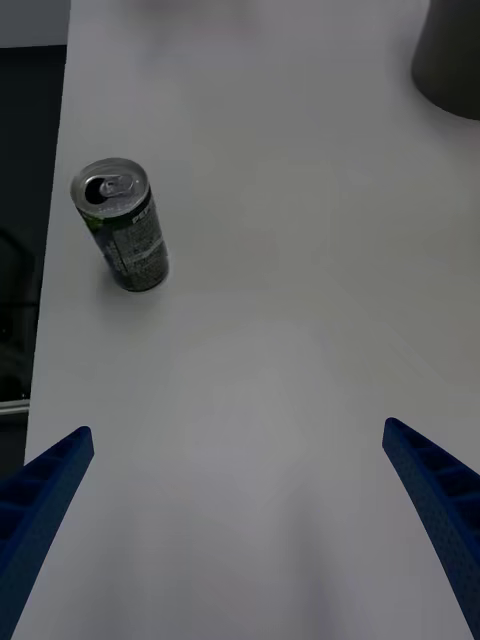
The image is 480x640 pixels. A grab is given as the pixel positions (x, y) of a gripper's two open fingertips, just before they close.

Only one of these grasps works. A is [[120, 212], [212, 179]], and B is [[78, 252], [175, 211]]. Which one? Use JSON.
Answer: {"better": "B", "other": "finger_hits_object"}

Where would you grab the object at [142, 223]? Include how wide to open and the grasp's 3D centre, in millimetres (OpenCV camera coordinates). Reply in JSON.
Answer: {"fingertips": [[68, 229], [168, 202]], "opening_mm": 73, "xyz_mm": [-84, -78, 284]}

